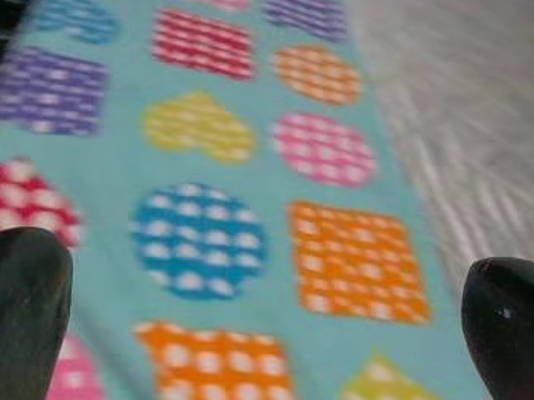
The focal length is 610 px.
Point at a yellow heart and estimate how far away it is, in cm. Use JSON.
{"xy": [186, 122], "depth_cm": 66.7}
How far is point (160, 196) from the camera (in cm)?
58.1
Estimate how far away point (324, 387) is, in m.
0.489
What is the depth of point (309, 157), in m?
0.689
